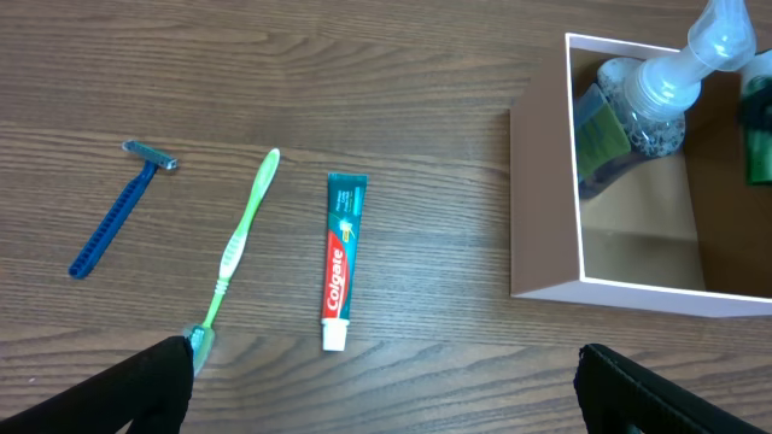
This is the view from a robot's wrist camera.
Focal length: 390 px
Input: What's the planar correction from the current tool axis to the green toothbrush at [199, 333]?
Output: 14 centimeters to the left, 13 centimeters down
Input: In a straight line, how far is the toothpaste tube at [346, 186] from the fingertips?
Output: 25 centimeters
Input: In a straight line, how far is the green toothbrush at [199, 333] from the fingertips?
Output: 25 centimeters
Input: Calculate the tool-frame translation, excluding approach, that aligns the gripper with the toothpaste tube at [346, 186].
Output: 3 centimeters to the left, 5 centimeters down
